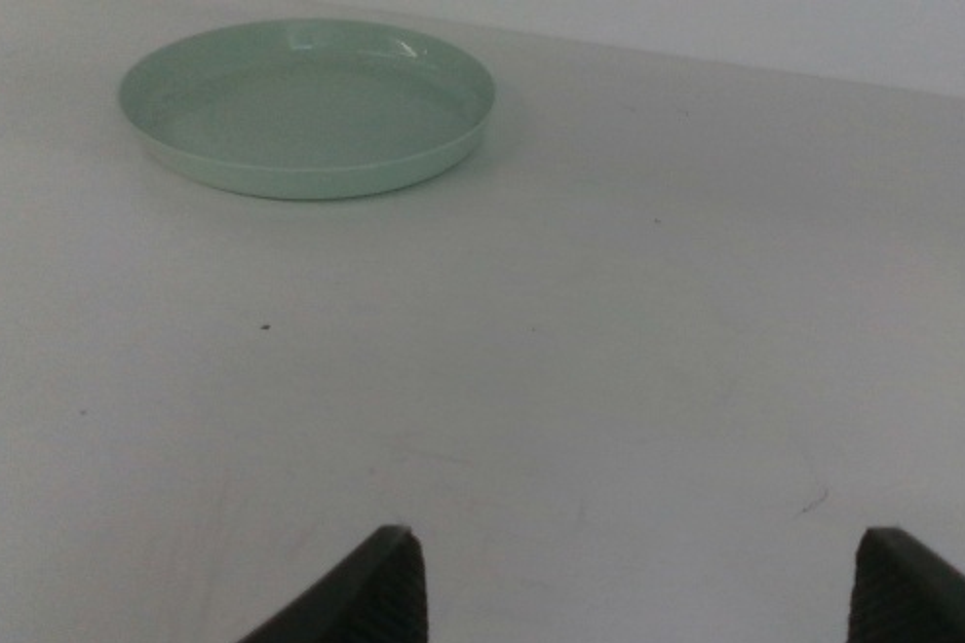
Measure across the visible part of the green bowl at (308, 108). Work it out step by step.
Real size ≈ 17.9 cm
Opposite edges: (121, 110), (490, 110)
Size in pixels = 490 − 121 = 369 px
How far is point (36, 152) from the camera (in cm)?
41.3
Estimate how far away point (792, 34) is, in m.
0.590
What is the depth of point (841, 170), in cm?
49.2
